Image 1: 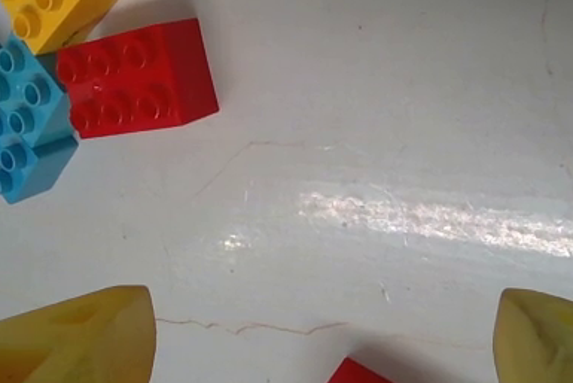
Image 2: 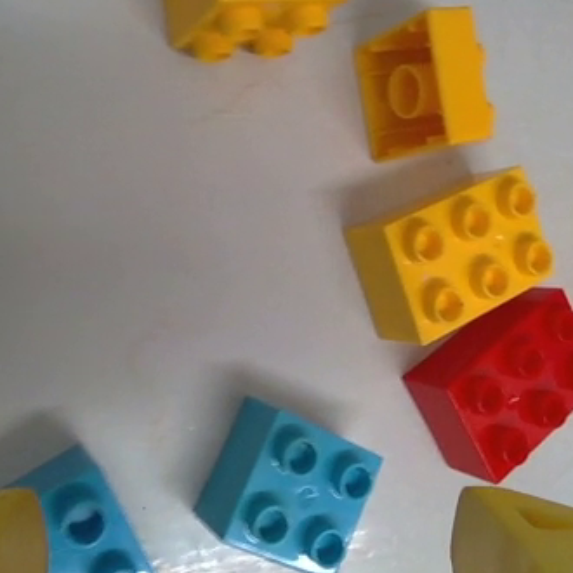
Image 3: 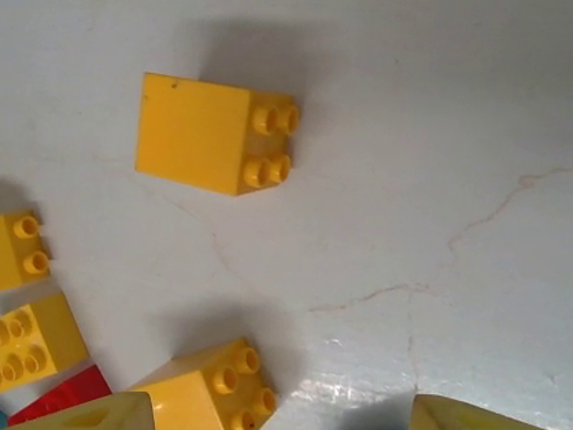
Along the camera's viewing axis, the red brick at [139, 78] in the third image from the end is 18.2 cm out.
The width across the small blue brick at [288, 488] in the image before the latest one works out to 3.5 cm.
